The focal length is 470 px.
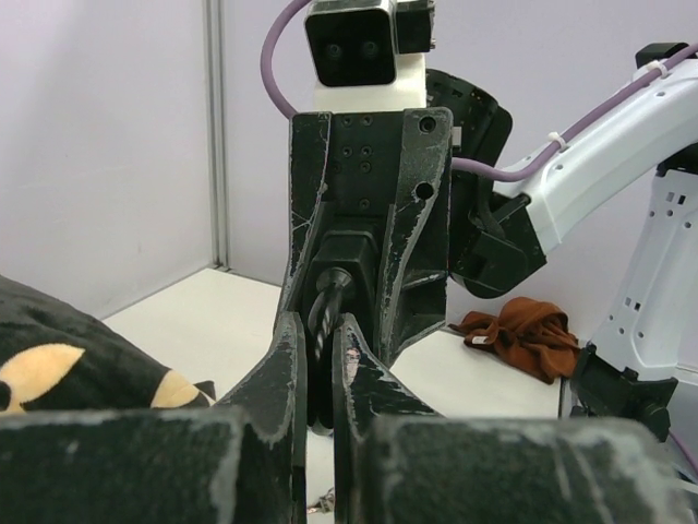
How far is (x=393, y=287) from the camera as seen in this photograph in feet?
0.565

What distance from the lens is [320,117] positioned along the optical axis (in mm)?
222

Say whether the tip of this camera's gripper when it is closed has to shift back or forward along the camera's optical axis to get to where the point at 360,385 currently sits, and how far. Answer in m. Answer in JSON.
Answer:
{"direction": "back", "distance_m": 0.060}

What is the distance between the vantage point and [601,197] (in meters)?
0.363

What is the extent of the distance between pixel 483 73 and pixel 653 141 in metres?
0.437

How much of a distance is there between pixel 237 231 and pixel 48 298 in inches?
21.96

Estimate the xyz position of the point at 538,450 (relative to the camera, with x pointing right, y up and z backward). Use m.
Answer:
(0.013, -0.013, -0.034)

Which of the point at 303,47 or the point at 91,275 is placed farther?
the point at 303,47

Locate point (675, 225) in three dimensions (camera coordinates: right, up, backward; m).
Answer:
(0.284, 0.032, -0.418)

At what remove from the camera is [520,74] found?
0.722 metres

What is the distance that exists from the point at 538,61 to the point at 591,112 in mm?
392

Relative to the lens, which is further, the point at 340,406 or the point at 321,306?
the point at 321,306

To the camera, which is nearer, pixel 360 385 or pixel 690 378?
pixel 360 385

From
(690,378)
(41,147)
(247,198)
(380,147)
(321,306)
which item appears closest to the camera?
(321,306)

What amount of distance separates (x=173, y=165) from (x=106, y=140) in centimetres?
15.5

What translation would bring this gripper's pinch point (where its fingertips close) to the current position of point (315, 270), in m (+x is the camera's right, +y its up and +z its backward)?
(-0.004, 0.016, -0.011)

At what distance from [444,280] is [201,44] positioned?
2.820 ft

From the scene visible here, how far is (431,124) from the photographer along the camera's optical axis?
0.212m

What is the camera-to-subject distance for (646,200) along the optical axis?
28.05 inches

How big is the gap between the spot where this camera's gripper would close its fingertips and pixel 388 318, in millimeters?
27

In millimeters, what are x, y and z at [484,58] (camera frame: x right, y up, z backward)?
(208, 314, -734)

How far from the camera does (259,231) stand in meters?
1.018

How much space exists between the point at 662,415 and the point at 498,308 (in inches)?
15.89

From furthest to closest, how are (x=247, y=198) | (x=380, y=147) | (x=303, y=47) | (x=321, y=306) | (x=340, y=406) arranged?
(x=247, y=198), (x=303, y=47), (x=380, y=147), (x=321, y=306), (x=340, y=406)

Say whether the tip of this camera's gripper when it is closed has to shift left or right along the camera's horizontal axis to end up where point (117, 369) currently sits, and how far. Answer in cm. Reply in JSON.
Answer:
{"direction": "left", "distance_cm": 22.5}

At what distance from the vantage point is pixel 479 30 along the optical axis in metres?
0.723

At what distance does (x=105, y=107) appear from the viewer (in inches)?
28.98
